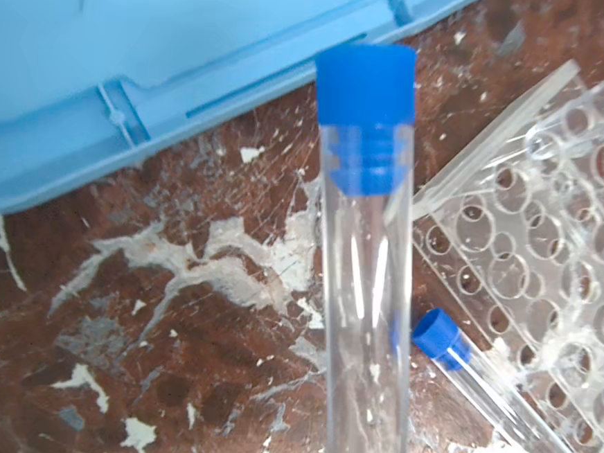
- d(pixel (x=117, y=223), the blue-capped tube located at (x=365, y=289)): 11.0 cm
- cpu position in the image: Cpu not visible
